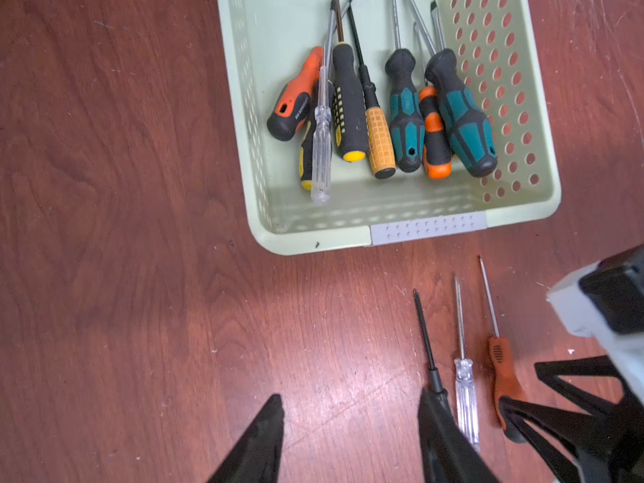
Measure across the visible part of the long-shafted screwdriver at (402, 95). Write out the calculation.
True size ~ 13.9 cm
Endpoints: (393, 30), (413, 171)
Size in pixels = sqrt((413 - 393)**2 + (171 - 30)**2) = 142 px
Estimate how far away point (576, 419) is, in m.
0.18
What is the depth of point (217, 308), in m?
0.21
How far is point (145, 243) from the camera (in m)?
0.20
